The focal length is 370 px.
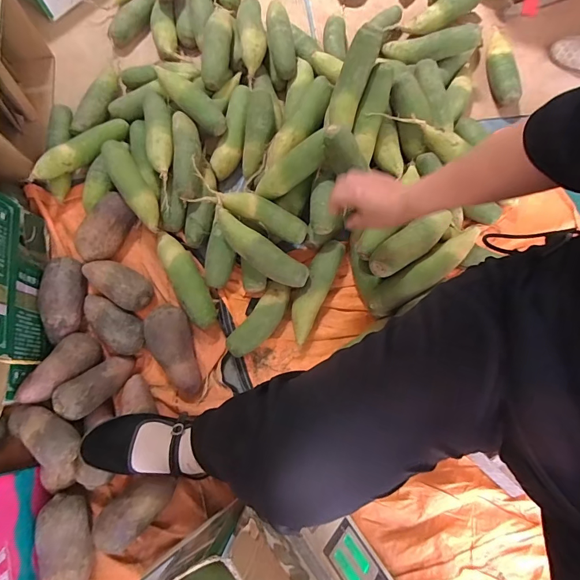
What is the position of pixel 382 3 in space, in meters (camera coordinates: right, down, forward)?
(0.246, -0.762, 0.975)

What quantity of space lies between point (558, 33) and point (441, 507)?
3.828 feet

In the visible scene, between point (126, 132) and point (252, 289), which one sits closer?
point (252, 289)

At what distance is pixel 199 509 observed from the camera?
628 mm

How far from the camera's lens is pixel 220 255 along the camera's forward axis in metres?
0.718

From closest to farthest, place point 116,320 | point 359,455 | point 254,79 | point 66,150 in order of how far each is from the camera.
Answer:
1. point 359,455
2. point 116,320
3. point 66,150
4. point 254,79

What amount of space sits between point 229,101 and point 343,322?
0.555 m

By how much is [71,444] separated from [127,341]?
17.9cm

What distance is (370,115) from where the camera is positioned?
0.687m

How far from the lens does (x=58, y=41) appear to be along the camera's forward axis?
90.5 centimetres

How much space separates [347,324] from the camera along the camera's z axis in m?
0.728

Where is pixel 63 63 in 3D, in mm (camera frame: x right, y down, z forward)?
(-563, -563, 913)

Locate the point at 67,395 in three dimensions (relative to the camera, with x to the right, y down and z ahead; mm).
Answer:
(-364, 171, 602)

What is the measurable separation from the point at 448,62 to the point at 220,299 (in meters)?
0.752

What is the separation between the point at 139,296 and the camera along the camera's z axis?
2.301ft

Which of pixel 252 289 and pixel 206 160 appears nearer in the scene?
pixel 252 289

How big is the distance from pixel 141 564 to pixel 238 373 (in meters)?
0.346

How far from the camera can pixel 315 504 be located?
0.257 m

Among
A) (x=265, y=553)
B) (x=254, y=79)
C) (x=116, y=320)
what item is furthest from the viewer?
(x=254, y=79)

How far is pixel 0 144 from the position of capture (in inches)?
27.38

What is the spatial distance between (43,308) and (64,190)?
0.264 m

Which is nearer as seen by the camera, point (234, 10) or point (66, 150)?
point (66, 150)

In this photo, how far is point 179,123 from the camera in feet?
2.501
